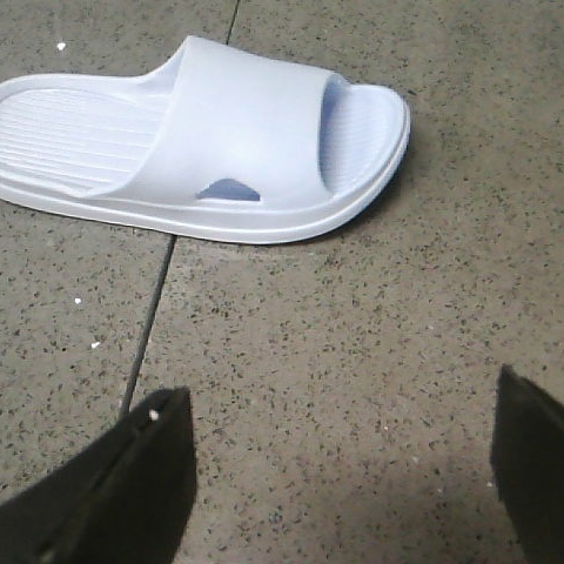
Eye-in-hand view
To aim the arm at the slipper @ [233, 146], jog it 51 mm left and 28 mm up.
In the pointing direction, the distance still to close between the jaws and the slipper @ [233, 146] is 183 mm.
